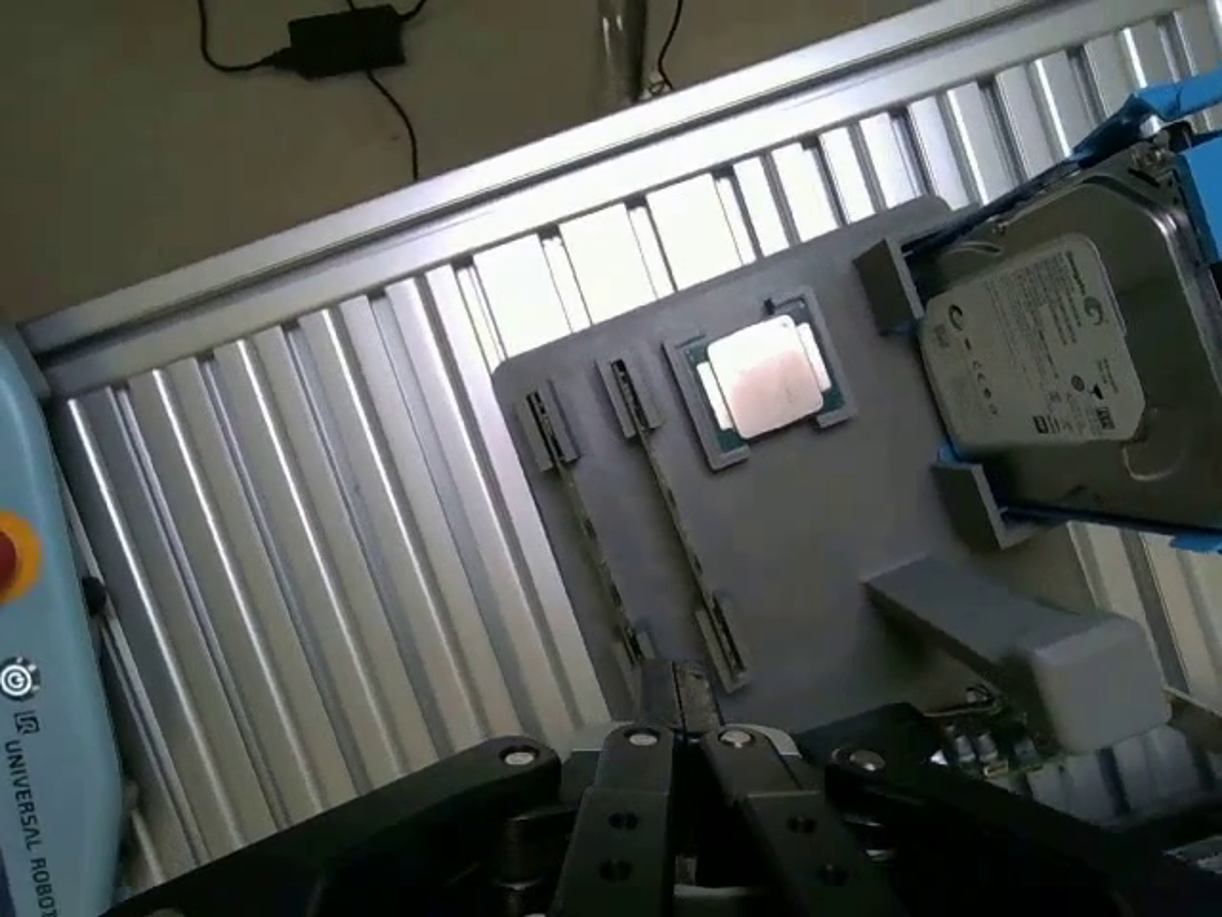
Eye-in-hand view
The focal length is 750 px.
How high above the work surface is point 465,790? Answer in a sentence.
Its height is 0.237 m.
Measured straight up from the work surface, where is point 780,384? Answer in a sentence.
Its height is 0.024 m.
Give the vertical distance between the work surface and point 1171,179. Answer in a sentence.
It's 0.158 m up.
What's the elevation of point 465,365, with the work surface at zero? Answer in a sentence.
It's 0.000 m up.
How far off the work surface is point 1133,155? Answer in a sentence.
Its height is 0.151 m.
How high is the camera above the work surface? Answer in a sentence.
It's 0.329 m up.
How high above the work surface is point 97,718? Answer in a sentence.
Its height is 0.039 m.
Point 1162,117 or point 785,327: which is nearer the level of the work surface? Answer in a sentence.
Point 785,327 is lower.
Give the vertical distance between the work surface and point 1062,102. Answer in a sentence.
It's 0.000 m up.
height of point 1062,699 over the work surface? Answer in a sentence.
Its height is 0.148 m.
